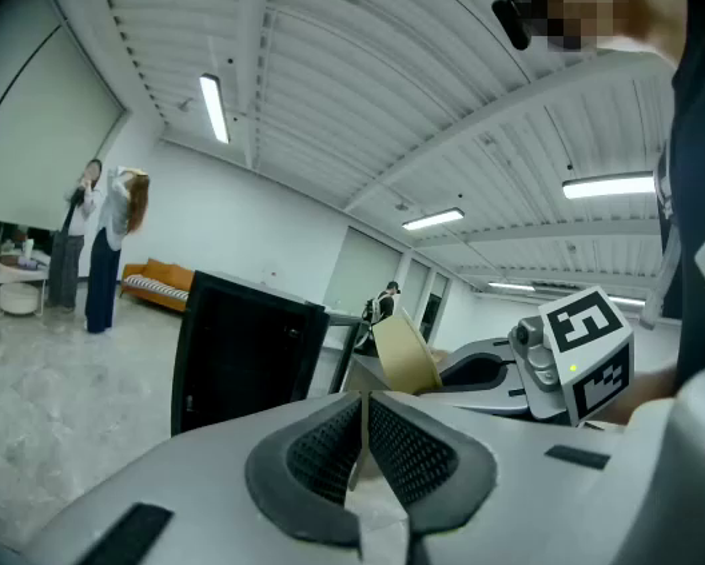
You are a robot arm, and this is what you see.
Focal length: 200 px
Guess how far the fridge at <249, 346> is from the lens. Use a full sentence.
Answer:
Measured from the camera, the fridge at <249, 346> is 66.3 centimeters away.
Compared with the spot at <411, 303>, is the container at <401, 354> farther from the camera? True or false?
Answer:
false
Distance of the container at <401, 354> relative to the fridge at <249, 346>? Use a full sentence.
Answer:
The 3D distance between the fridge at <249, 346> and the container at <401, 354> comes to 65.9 centimeters.
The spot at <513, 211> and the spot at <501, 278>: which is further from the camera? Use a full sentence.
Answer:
Of the two, the spot at <513, 211> and the spot at <501, 278>, the farther is the spot at <501, 278>.
